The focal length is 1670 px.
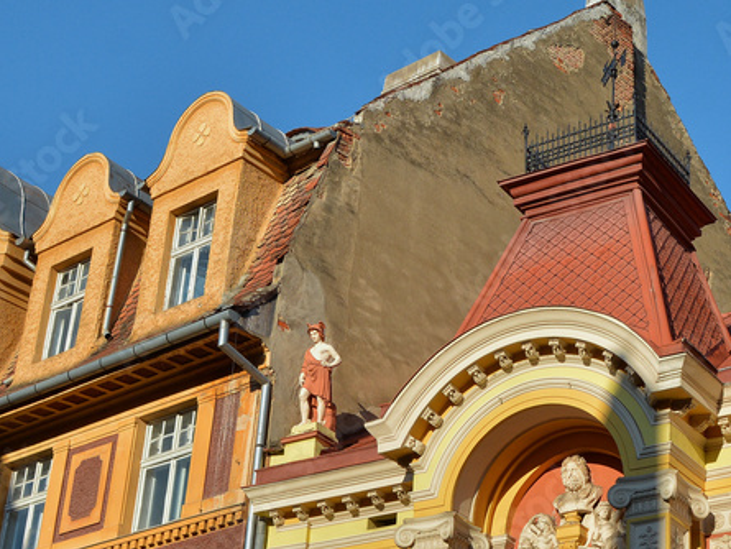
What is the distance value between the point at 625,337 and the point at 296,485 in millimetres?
4763

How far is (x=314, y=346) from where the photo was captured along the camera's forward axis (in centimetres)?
2060

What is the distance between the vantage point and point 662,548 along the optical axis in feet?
52.1

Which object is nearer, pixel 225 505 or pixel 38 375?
pixel 225 505

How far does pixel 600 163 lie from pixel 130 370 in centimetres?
674

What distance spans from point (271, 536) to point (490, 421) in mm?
3521

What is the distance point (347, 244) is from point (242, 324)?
8.42 ft

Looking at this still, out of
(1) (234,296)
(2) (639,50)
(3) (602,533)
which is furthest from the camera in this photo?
(2) (639,50)

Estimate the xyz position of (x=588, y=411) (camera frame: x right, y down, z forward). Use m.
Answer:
(2.28, 1.40, 17.01)

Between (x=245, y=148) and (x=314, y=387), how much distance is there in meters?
4.30

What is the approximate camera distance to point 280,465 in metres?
19.8

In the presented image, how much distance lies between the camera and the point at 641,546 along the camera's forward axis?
16.1 metres

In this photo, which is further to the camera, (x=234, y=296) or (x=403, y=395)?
(x=234, y=296)

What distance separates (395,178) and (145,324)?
13.9 ft

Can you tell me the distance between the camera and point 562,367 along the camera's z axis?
56.6 feet

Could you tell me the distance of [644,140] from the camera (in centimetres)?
1941

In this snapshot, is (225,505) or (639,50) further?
(639,50)

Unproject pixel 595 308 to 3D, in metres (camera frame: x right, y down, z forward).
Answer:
(2.53, 0.37, 18.35)

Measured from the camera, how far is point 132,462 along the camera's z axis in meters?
21.8

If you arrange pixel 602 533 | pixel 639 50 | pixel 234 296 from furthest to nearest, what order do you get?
pixel 639 50, pixel 234 296, pixel 602 533

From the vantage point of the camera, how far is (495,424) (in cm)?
1763

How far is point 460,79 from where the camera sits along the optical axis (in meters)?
26.2

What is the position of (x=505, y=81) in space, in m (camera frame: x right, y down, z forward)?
(2.26, -3.12, 27.04)
